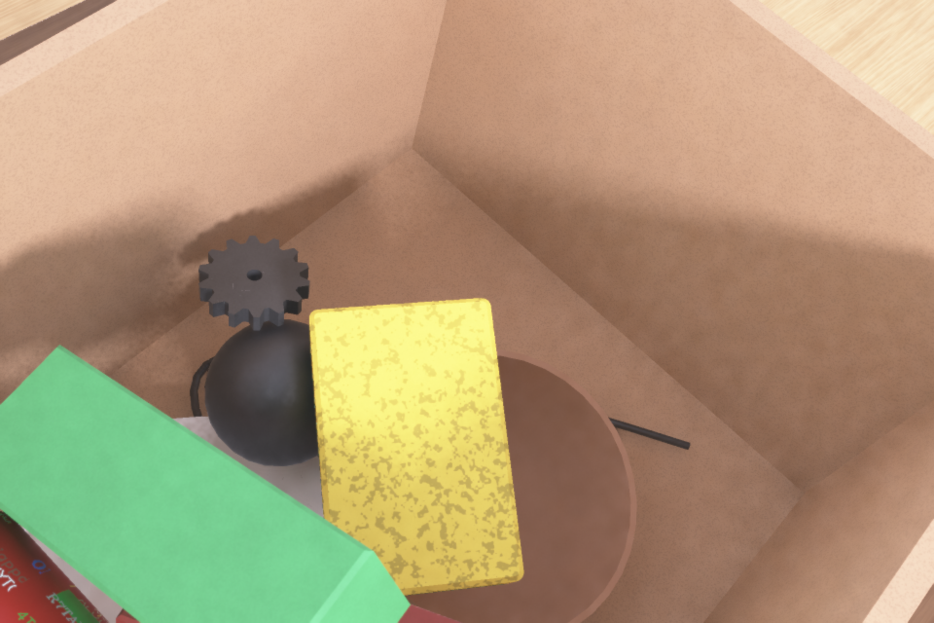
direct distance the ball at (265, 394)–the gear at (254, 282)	51mm
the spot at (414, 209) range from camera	593mm
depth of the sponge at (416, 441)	418mm
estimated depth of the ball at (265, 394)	439mm
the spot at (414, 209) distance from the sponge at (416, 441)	205mm
